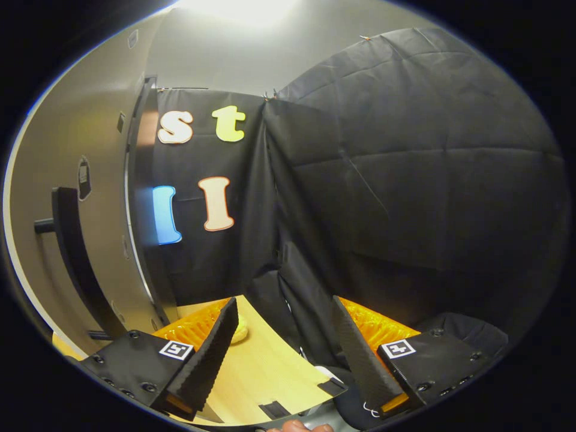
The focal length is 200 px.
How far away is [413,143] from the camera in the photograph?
0.389m

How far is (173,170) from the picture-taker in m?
0.765

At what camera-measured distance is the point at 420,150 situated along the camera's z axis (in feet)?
1.233

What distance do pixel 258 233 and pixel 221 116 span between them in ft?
2.591

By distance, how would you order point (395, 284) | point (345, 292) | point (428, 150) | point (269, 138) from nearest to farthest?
point (428, 150) → point (395, 284) → point (345, 292) → point (269, 138)

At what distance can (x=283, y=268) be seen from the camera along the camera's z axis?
99.1 cm

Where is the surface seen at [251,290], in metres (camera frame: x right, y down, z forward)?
(-0.212, 0.490, 1.016)

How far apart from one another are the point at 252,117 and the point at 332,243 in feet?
3.059

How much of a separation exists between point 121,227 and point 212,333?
11.62 inches

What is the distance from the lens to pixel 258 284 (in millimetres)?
1008

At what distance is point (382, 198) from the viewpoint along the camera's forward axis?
50.2cm

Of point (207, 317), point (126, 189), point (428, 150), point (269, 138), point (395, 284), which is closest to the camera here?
point (207, 317)

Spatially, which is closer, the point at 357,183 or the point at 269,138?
the point at 357,183

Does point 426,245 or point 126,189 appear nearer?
point 126,189

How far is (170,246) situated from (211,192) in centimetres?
35.9

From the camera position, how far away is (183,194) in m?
0.801

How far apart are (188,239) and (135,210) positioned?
58.6 centimetres

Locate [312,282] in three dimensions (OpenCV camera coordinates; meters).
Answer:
(0.123, 0.371, 0.880)

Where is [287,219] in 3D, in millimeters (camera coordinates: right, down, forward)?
(-1, 19, 988)

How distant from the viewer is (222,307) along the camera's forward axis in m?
0.123

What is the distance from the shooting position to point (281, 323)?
984 millimetres

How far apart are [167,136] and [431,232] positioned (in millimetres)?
1121
